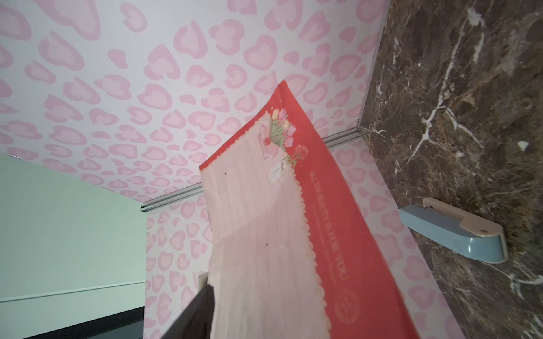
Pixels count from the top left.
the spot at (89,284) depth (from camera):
64.0 centimetres
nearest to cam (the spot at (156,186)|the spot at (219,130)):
the spot at (219,130)
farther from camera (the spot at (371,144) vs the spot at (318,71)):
the spot at (371,144)
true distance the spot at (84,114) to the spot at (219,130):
31.5 centimetres
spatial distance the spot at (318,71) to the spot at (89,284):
95.2 centimetres
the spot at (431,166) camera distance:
35.4 centimetres
